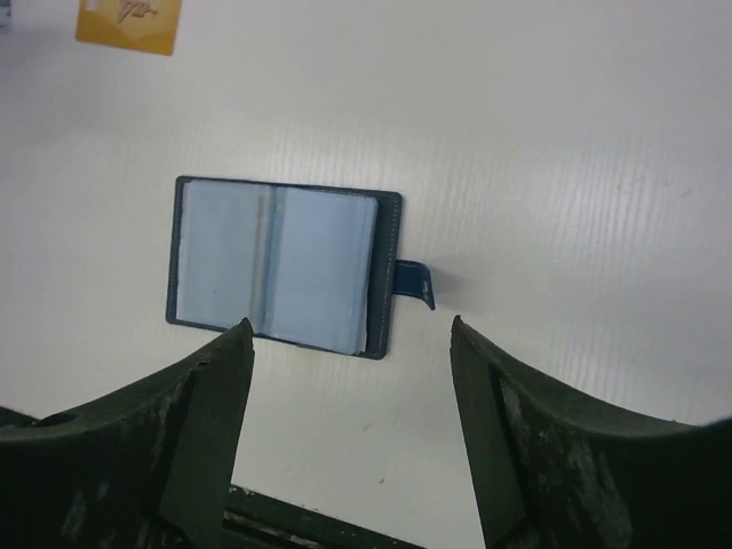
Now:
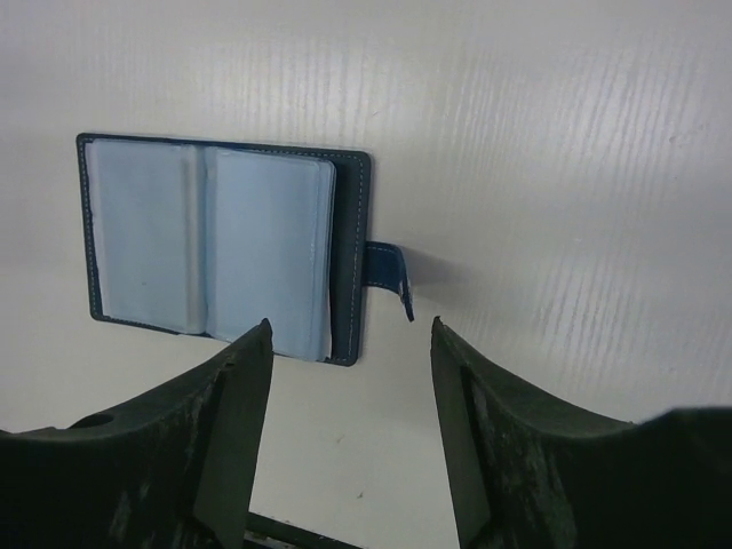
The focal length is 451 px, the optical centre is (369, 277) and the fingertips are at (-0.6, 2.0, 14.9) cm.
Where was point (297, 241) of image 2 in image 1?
[344, 257]
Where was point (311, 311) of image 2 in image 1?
[351, 313]
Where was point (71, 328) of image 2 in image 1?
[148, 330]
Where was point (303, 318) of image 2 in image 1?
[344, 318]
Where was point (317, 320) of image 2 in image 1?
[355, 321]
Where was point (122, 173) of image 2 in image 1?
[210, 205]
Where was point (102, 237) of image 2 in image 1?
[186, 255]
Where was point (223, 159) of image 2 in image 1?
[290, 196]
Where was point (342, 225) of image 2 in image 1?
[378, 247]
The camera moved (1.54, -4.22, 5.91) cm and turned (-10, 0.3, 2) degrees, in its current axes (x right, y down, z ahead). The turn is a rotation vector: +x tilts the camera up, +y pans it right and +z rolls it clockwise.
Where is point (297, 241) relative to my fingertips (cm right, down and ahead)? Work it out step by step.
Same point in image 1: (344, 257)
Lens distortion: small
Corrected for the turn = (344, 257) rotated by (10, -0.3, -2) degrees = (339, 178)
Disparity in y = 178 - 241 = -63 px
Pixels from centre = 178 - 277 = -99 px
Depth = (focal length * move down - pixels from centre * move ahead) / disparity = (451 * (-4.22) - (-99) * 5.91) / (-63) = (-1903.22 - (-585.09)) / (-63) = -1318.13 / (-63) = 20.9 cm
Right of the camera = (x - centre x) * depth / focal length = (297 - 369) * 20.9 / 451 = -3.3 cm
Down from the camera = (y - centre y) * depth / focal length = (241 - 277) * 20.9 / 451 = -1.7 cm
From the fingertips = (right, down, depth) - fingertips = (-3.3, -1.7, 20.9) - (-0.6, 2.0, 14.9) = (-2.7, -3.7, 6.0) cm
Would closing now pinch that exact spot? no
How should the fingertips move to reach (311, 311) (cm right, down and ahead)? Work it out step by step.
Same point in image 1: (351, 313)
Lens distortion: small
Corrected for the turn = (351, 313) rotated by (10, -0.3, -2) degrees = (348, 235)
Disparity in y = 235 - 311 = -76 px
Pixels from centre = 235 - 277 = -42 px
Depth = (focal length * move down - pixels from centre * move ahead) / disparity = (451 * (-4.22) - (-42) * 5.91) / (-76) = (-1903.22 - (-248.22)) / (-76) = -1655 / (-76) = 21.8 cm
Right of the camera = (x - centre x) * depth / focal length = (311 - 369) * 21.8 / 451 = -2.8 cm
Down from the camera = (y - centre y) * depth / focal length = (311 - 277) * 21.8 / 451 = 1.6 cm
From the fingertips = (right, down, depth) - fingertips = (-2.8, 1.6, 21.8) - (-0.6, 2.0, 14.9) = (-2.2, -0.4, 6.9) cm
Would closing now pinch that exact spot? no
